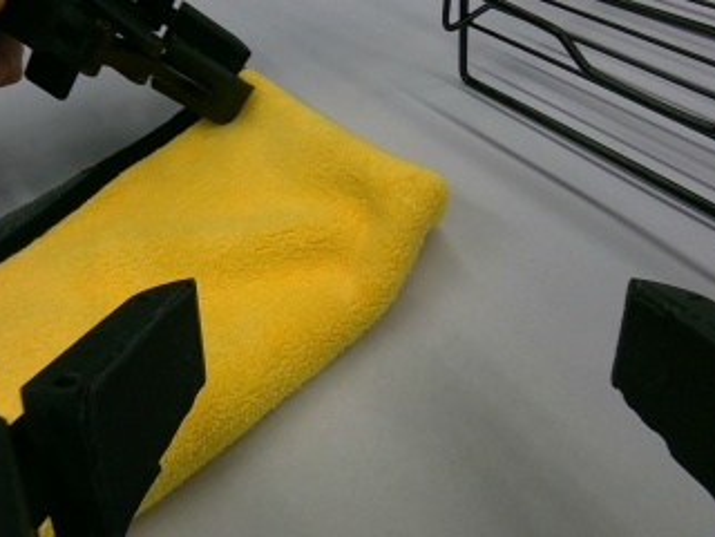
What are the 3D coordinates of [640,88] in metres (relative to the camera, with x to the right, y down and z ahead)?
(0.137, -0.087, 0.232)

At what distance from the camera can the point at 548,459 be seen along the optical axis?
0.482 feet

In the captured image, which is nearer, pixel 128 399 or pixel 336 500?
pixel 128 399

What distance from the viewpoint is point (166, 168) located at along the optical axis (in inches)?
9.21

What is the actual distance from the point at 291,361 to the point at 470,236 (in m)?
0.088

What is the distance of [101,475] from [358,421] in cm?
10.8

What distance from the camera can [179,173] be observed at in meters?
0.230

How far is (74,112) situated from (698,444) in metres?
0.328

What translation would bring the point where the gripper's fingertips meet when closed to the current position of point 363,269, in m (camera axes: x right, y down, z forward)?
(-0.008, -0.006, 0.068)

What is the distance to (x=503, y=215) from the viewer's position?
0.660 feet

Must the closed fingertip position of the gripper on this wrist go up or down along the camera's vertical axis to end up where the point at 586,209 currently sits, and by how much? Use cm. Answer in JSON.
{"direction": "up", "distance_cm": 3.1}

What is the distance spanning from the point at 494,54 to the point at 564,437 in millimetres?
203

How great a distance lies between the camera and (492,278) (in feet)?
0.607

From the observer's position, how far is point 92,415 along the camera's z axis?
0.061 meters

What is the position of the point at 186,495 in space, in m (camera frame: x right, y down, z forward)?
(-0.055, 0.073, 0.156)

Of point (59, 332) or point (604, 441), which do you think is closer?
point (604, 441)

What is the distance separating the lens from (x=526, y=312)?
0.576ft

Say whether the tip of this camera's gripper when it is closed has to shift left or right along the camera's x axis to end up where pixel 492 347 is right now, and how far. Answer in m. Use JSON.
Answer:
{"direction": "right", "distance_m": 0.037}

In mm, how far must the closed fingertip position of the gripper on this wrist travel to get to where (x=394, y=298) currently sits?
74

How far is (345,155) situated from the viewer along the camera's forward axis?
0.662 feet

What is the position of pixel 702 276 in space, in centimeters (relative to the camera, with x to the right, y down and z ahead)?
(12.5, 0.3, 17.3)

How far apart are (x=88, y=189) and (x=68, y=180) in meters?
0.020

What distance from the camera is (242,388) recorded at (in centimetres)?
15.8

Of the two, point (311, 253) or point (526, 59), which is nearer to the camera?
point (311, 253)

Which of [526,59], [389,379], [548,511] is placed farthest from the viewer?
[526,59]

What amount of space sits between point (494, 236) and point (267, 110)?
0.122 m

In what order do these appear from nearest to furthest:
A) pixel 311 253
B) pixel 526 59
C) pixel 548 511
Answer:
pixel 548 511
pixel 311 253
pixel 526 59
